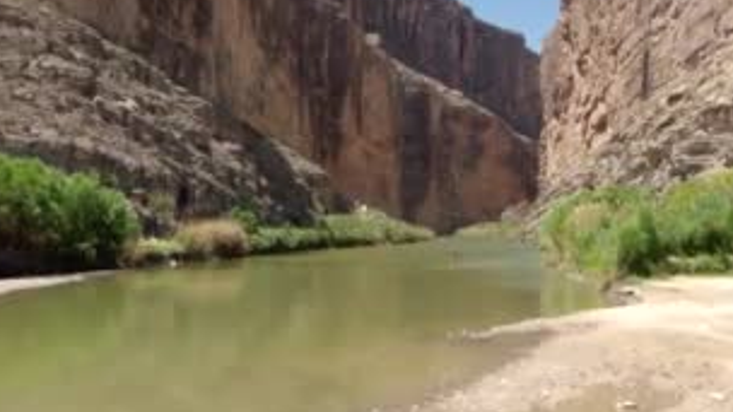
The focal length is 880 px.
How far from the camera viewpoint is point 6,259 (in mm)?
25404

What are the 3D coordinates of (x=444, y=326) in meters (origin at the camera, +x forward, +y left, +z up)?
(14.94, -1.31, -2.03)

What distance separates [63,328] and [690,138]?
92.9ft

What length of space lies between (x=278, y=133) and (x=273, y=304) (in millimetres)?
53852

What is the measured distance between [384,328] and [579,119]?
2508 inches

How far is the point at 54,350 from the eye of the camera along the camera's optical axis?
12.8 m

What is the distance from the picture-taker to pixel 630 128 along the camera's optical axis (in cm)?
4808

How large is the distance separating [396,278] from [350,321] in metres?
11.1

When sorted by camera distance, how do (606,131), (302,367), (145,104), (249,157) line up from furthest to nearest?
(606,131), (249,157), (145,104), (302,367)

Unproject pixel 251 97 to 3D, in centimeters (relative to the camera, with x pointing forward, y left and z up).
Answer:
(6655, 875, 827)

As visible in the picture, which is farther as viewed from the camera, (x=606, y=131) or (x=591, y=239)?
(x=606, y=131)

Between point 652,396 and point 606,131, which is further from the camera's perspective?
point 606,131

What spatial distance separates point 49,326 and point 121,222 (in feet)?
45.7

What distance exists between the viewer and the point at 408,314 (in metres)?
16.8

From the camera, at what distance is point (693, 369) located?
398 inches

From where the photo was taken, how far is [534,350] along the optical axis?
12006 millimetres

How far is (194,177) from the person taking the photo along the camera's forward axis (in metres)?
39.0

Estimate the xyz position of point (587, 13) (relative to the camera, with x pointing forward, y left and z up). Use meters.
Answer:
(76.74, -19.23, 16.86)

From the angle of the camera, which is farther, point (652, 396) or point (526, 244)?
point (526, 244)

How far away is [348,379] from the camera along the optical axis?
10.4m

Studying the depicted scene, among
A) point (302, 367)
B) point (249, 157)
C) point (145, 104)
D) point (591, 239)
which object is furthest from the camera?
point (249, 157)

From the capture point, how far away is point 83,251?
90.2ft

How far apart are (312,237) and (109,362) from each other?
35553 mm
